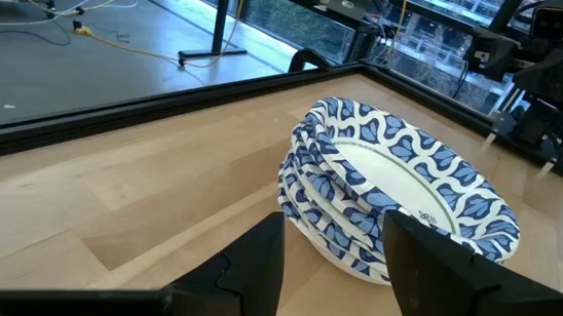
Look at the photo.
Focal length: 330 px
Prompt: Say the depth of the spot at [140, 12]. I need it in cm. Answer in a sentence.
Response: From the viewpoint of this photo, the spot at [140, 12] is 380.5 cm away.

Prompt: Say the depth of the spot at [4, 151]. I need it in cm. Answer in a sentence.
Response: From the viewpoint of this photo, the spot at [4, 151] is 27.6 cm away.

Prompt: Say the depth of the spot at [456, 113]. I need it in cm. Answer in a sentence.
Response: From the viewpoint of this photo, the spot at [456, 113] is 65.9 cm away.

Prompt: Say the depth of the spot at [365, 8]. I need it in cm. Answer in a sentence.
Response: From the viewpoint of this photo, the spot at [365, 8] is 189.1 cm away.

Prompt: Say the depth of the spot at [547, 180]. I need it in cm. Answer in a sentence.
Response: From the viewpoint of this photo, the spot at [547, 180] is 54.3 cm away.

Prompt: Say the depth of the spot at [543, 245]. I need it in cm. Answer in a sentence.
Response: From the viewpoint of this photo, the spot at [543, 245] is 37.0 cm away.

